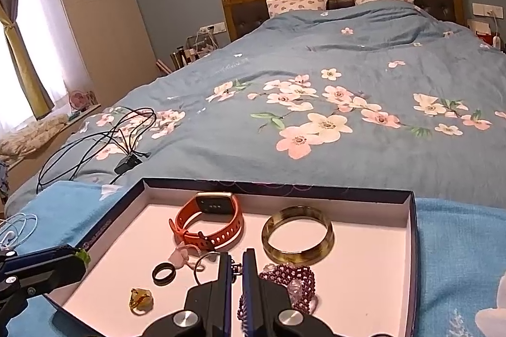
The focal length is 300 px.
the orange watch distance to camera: 30.7 centimeters
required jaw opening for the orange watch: 6.6 centimeters
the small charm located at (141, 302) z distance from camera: 23.0 centimeters
